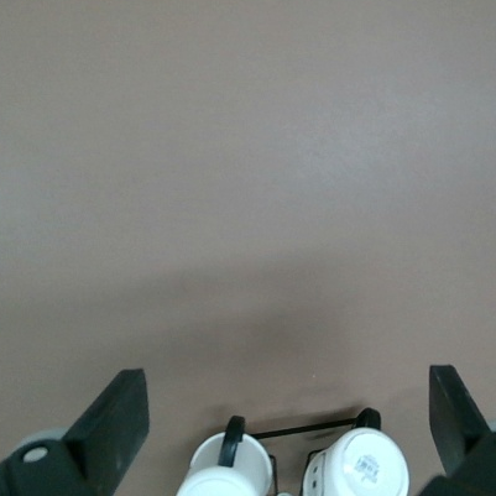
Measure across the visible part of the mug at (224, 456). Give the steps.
True size ≈ 8.5 cm
Opposite edges: (193, 456), (269, 456)
Size in the image = 269 - 193 = 76 px
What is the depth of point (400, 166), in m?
0.619
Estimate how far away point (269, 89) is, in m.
0.612
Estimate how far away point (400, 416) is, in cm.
62.5
